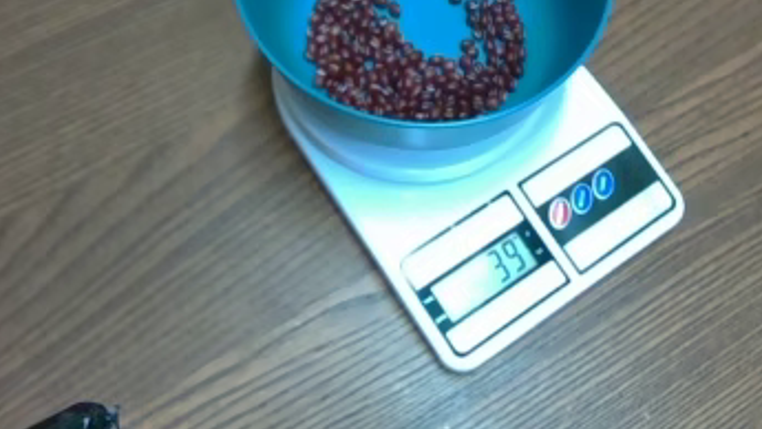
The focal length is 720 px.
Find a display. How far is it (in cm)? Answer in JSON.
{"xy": [502, 264], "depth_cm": 35.2}
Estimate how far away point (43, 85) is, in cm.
38.3
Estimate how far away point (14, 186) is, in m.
0.361
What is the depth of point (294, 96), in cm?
33.9
